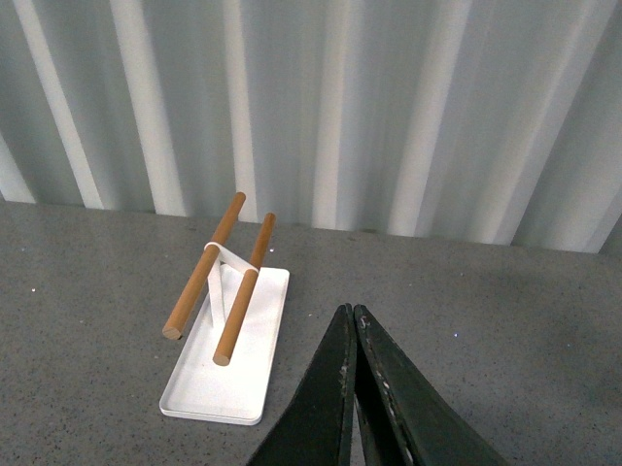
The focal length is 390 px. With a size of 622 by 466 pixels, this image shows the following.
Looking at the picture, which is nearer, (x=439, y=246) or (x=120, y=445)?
(x=120, y=445)

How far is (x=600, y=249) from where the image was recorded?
683mm

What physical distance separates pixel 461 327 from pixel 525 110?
1.118 ft

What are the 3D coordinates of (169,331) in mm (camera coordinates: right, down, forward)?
(-112, 74, 306)

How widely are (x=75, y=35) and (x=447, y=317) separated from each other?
664mm

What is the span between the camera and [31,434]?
36.3 cm

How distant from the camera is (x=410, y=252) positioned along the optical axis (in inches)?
25.86

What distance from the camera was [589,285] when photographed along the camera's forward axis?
0.604 meters

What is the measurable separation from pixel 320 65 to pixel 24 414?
0.545 meters

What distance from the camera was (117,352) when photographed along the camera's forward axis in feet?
1.463

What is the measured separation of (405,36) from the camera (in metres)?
0.533

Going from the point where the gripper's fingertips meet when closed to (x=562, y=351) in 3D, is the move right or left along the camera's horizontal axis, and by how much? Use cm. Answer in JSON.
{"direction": "right", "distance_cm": 30.5}

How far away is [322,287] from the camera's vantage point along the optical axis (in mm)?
563

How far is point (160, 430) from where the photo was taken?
372 millimetres

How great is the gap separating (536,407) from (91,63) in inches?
29.52

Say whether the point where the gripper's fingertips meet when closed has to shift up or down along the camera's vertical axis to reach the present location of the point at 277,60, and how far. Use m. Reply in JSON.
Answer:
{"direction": "up", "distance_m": 0.280}

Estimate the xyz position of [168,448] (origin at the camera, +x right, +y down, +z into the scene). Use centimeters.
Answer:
(-13.3, 19.5, 35.8)

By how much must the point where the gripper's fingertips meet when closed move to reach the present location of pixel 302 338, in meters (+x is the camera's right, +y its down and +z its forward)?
(-0.019, 0.102, 0.377)

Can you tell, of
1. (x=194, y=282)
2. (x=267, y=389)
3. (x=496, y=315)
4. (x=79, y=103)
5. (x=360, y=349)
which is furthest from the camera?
(x=79, y=103)

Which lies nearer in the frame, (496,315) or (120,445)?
(120,445)

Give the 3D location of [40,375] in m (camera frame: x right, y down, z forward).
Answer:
(-0.293, 0.148, 0.416)

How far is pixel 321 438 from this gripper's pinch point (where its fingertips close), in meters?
0.045

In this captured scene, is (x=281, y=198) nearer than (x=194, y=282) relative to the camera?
No

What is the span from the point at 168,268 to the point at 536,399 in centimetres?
50.5

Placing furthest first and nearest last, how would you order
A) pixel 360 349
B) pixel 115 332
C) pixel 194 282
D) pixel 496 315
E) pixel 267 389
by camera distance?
pixel 496 315
pixel 115 332
pixel 267 389
pixel 194 282
pixel 360 349

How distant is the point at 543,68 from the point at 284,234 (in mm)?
465

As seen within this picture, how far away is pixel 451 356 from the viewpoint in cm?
46.5
